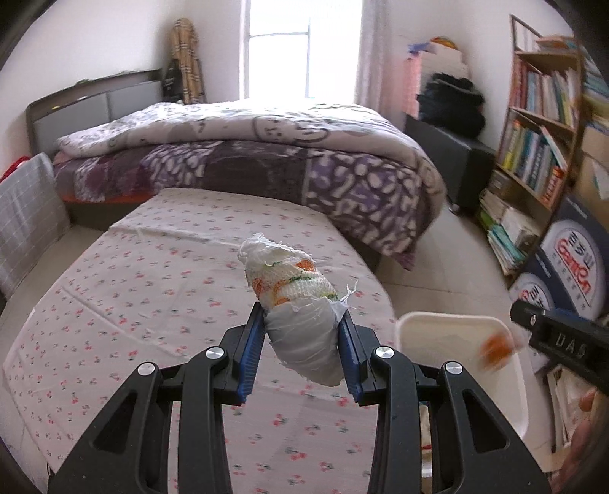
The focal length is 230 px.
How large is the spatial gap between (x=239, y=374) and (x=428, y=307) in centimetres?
69.0

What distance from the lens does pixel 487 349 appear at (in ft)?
0.919

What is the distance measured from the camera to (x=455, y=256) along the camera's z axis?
797 millimetres

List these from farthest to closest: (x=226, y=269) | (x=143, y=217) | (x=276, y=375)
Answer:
(x=143, y=217)
(x=226, y=269)
(x=276, y=375)

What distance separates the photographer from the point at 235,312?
28.9 centimetres

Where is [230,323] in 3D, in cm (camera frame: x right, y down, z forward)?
(-8.7, 8.9, 27.5)

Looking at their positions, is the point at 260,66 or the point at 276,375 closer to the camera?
the point at 276,375

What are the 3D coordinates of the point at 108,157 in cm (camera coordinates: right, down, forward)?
(-78.9, -39.1, 66.5)

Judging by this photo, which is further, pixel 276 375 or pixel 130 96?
pixel 130 96

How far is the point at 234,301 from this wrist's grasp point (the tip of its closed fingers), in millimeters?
195

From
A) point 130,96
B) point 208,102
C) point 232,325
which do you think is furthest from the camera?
point 208,102

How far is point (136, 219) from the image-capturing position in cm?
43.2

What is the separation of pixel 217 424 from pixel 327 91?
2.670 m

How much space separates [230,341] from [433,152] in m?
1.667

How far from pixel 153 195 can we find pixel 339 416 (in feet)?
2.354

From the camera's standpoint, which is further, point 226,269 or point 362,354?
point 226,269

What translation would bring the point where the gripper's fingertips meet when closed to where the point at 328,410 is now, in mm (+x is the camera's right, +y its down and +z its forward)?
(29, 127, 67)

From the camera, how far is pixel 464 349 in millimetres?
313

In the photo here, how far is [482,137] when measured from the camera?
1.169 meters

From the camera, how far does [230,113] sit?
2.000 feet

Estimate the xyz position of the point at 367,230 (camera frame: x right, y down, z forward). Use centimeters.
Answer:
(15.1, -4.9, 50.9)

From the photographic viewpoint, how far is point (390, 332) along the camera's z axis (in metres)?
0.266

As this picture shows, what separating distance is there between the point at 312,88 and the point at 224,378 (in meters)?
2.680

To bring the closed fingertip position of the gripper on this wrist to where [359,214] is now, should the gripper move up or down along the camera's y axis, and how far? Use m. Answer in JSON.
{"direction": "up", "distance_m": 0.118}

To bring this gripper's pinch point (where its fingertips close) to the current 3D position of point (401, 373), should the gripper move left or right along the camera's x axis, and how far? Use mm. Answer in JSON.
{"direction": "right", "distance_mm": 33}

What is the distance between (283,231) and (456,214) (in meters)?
1.104

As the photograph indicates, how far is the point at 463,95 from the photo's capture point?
1.066 m
